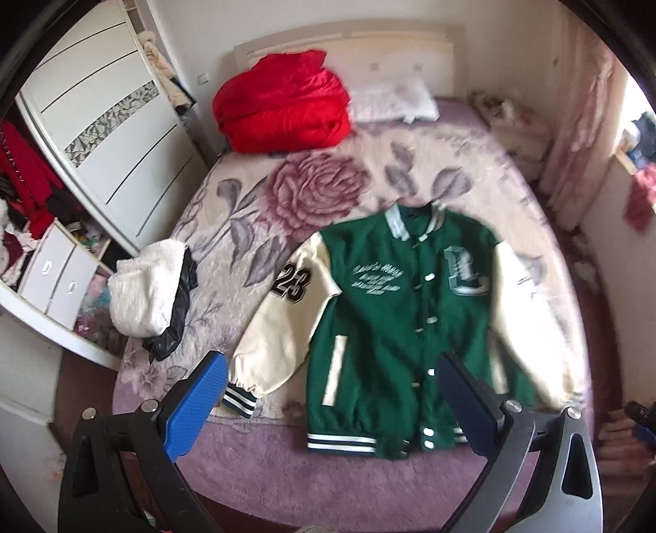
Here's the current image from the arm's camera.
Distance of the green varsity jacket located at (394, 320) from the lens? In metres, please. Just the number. 0.556
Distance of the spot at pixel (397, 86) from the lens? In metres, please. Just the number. 1.092
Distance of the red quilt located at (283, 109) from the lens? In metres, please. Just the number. 0.862
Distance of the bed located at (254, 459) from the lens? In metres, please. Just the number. 0.466
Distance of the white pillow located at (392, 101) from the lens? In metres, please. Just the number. 1.067
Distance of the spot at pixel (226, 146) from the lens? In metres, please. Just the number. 1.195
